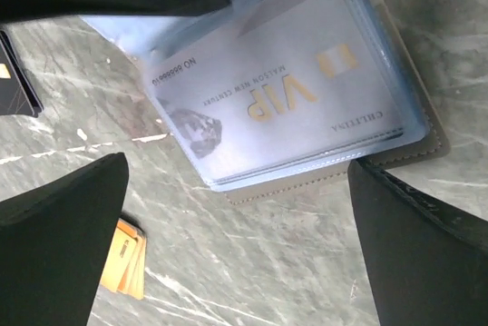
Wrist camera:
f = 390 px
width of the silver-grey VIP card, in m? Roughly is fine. 0.06m
